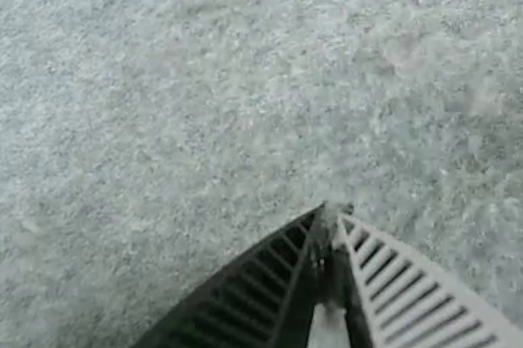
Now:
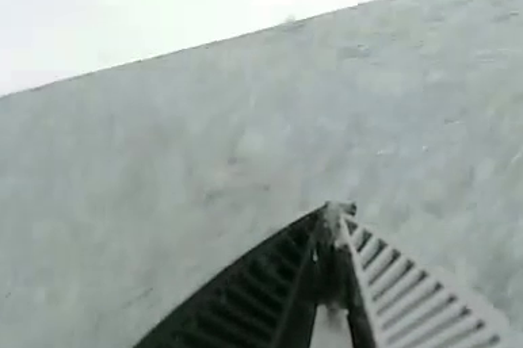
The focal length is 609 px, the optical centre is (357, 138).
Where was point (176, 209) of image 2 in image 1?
[150, 26]
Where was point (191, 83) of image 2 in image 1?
out of view
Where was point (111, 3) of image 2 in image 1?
out of view
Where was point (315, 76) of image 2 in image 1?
out of view
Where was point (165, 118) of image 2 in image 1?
out of view
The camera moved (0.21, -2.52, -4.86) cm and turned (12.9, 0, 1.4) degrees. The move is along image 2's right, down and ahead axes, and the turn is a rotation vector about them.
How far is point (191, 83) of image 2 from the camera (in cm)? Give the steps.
Same point in image 1: out of view, so can't triangulate
Depth by eye ≈ 45.7 cm
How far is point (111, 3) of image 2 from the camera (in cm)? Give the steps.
Same point in image 1: out of view, so can't triangulate
Depth by eye ≈ 46.8 cm
